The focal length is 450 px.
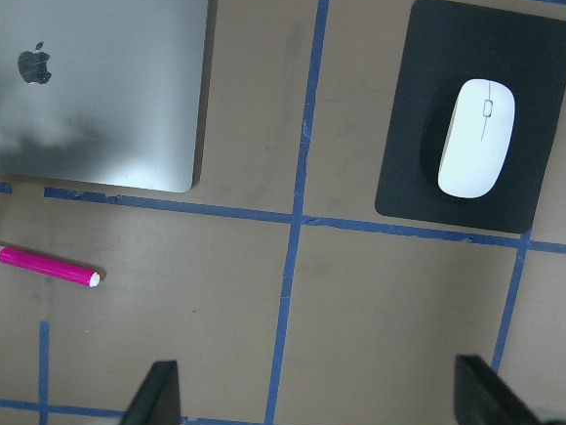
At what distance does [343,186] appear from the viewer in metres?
0.453

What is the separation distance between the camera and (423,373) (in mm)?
501

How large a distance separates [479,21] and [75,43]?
378mm

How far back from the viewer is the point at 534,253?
0.474 m

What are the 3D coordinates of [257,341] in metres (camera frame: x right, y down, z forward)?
(-0.028, 0.138, 0.487)

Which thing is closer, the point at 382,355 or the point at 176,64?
the point at 176,64

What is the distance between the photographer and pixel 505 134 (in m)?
0.422

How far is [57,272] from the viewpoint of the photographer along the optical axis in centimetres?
45.0

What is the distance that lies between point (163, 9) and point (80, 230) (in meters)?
0.229

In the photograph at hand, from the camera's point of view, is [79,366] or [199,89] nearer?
[199,89]

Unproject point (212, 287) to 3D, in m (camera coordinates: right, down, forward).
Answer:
(-0.074, 0.078, 0.472)

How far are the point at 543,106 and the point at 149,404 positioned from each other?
0.461 m

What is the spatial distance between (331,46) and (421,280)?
0.256 metres

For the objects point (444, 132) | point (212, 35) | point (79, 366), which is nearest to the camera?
point (212, 35)

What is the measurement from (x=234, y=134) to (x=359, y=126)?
0.122 metres

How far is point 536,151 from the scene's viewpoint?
0.451 m

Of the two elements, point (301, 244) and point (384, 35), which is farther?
point (301, 244)

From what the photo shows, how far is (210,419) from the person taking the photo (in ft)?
1.660

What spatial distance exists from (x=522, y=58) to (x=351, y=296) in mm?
290

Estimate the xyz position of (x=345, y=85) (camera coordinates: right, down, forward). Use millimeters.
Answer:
(61, -122, 431)

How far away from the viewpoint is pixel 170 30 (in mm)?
411

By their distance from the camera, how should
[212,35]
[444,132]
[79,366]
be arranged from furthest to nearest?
1. [79,366]
2. [444,132]
3. [212,35]

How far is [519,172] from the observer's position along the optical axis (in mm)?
455
